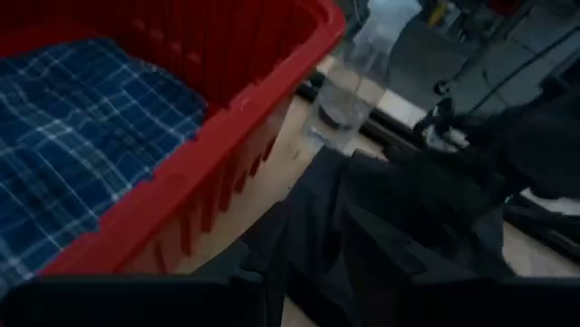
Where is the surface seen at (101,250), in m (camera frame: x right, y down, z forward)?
(-0.075, 0.033, 0.114)

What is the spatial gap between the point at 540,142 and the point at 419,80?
275.7 centimetres

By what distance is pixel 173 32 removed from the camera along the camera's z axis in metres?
0.352

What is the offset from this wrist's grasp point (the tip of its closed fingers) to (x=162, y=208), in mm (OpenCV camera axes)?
(-67, -1, 20)

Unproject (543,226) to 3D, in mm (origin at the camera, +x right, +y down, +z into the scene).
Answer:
(467, 112, 541)

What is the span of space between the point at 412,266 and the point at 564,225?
656mm

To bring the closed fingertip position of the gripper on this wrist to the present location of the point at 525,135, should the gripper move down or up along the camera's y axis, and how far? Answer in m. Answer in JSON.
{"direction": "up", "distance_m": 0.040}

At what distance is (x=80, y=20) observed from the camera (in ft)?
1.298

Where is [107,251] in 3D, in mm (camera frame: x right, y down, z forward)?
(-73, 33, 115)

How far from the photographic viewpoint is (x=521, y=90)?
119.58 inches

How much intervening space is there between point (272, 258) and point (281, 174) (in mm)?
406

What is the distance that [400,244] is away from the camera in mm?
73

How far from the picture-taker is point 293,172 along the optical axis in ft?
1.578

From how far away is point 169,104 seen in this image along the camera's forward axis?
374 millimetres

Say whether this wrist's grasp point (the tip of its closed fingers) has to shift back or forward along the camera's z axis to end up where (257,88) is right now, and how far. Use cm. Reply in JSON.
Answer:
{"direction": "forward", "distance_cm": 7.5}

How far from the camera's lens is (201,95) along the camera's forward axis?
0.396 meters

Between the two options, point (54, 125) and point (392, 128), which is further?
point (392, 128)

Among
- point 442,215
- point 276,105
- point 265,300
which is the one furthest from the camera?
point 442,215

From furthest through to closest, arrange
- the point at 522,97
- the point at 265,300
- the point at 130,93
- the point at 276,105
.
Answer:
the point at 522,97
the point at 130,93
the point at 276,105
the point at 265,300

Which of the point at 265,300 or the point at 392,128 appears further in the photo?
the point at 392,128

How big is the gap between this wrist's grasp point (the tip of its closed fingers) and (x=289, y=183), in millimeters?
356

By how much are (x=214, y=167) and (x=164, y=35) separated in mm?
292

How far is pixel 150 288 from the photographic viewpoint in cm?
3.5

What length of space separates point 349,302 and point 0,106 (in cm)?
44.5

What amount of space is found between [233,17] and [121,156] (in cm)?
19.5

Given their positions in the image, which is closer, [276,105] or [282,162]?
[276,105]

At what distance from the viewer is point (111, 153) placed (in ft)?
1.055
